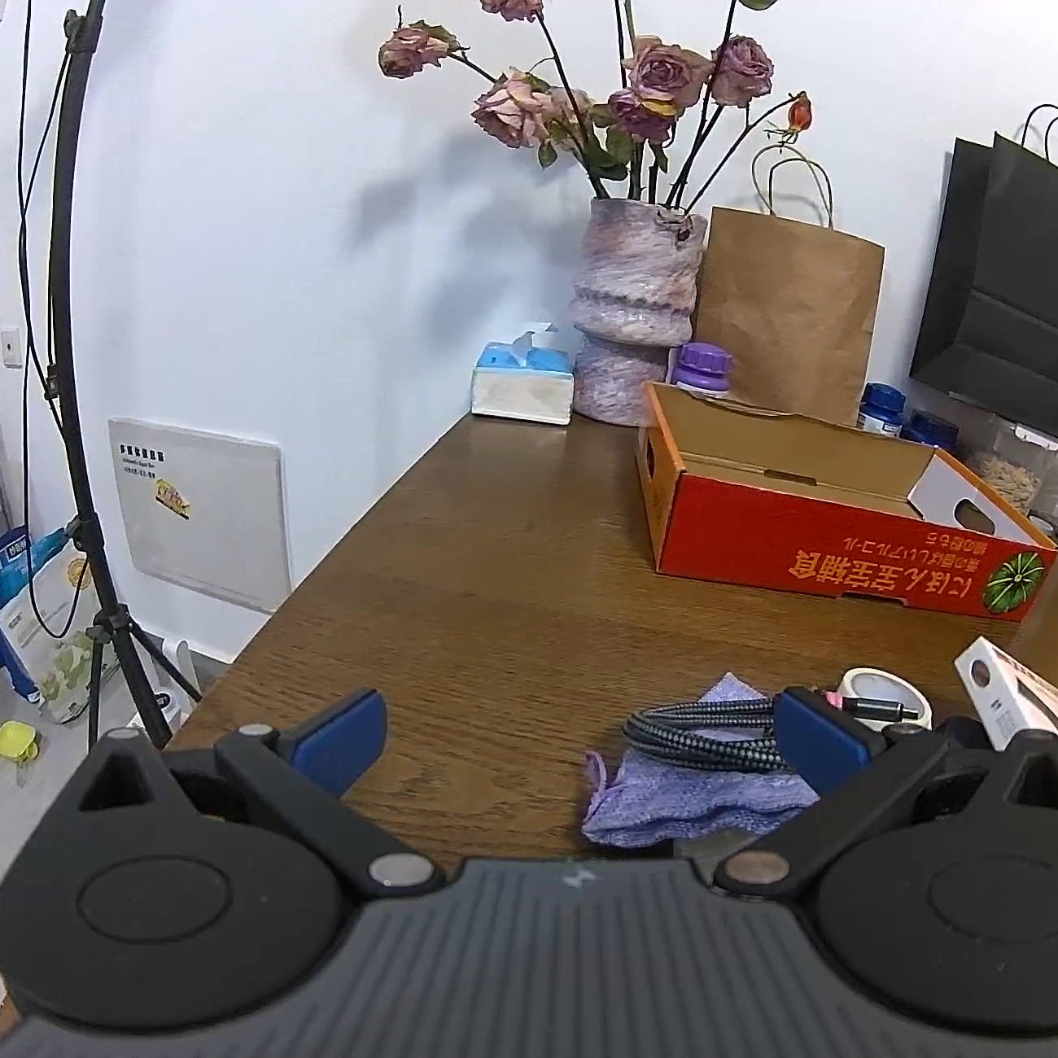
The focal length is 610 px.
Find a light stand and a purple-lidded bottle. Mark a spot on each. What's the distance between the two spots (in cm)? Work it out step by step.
Light stand: pixel (112, 626), depth ≈ 58.3 cm
Purple-lidded bottle: pixel (700, 369), depth ≈ 59.2 cm
Offset in the image plane ≈ 75.5 cm
Depth offset = 59.2 - 58.3 = 0.9 cm
Total distance = √(offset in the image plane² + depth offset²) = √(75.5² + 0.9²) = 75.5 cm
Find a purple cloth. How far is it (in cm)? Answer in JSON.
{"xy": [655, 802], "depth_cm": 18.0}
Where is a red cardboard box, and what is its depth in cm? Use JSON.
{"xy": [754, 497], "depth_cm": 35.1}
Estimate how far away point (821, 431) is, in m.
0.559
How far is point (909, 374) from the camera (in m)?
0.665
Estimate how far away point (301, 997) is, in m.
0.037
